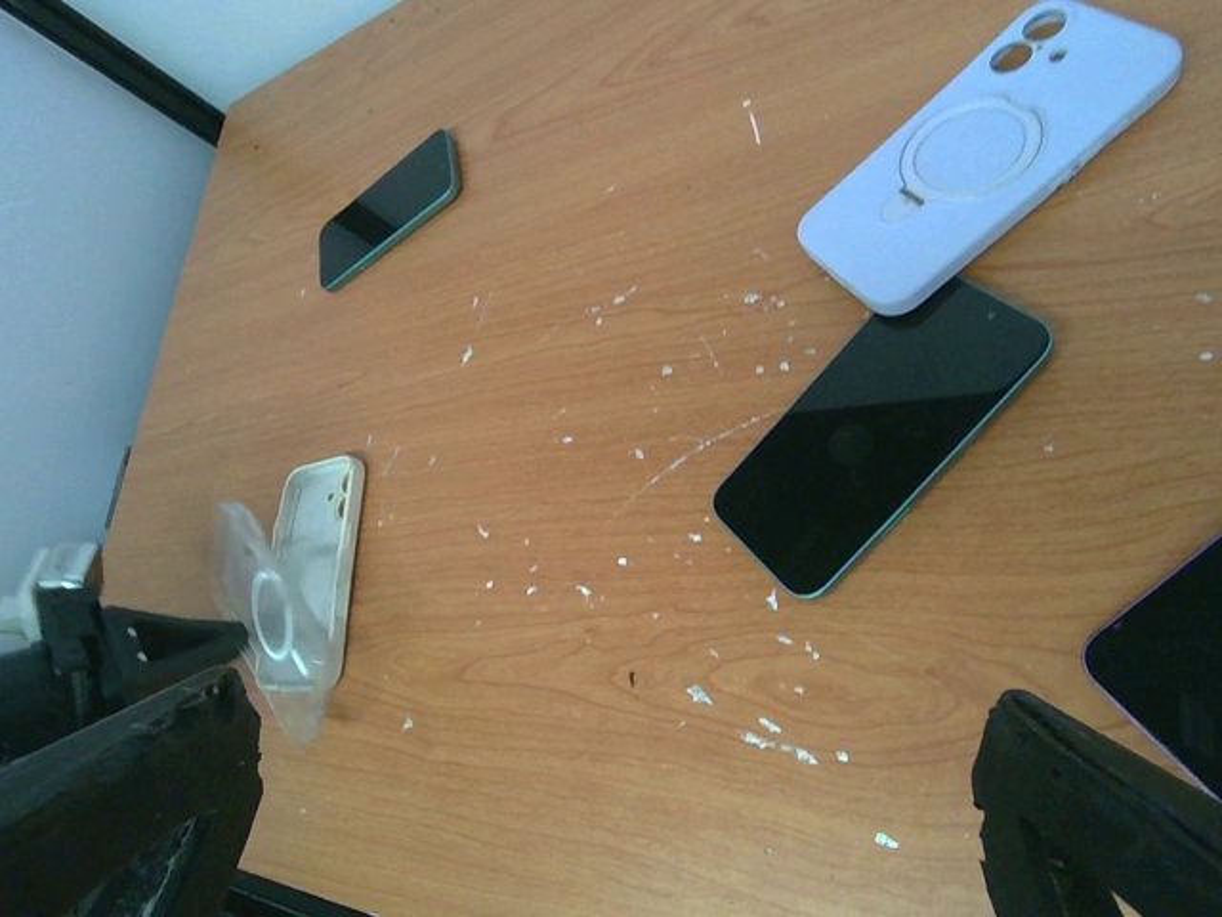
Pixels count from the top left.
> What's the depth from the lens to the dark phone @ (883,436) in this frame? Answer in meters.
That's 0.311 m.
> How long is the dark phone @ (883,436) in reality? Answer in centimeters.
Around 14.6 cm, longest side.
